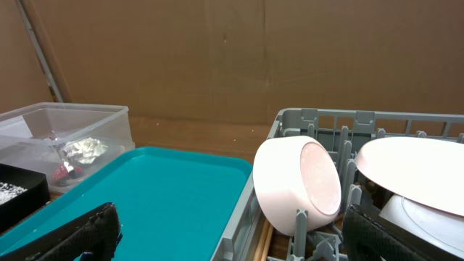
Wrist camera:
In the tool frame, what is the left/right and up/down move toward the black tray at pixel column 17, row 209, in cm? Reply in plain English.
To center the black tray at pixel column 17, row 209 on the tool axis, the gripper moves 33.5 cm left and 19.4 cm down.
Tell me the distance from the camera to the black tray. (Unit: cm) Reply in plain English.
The distance between the lens and the black tray is 36.5 cm.
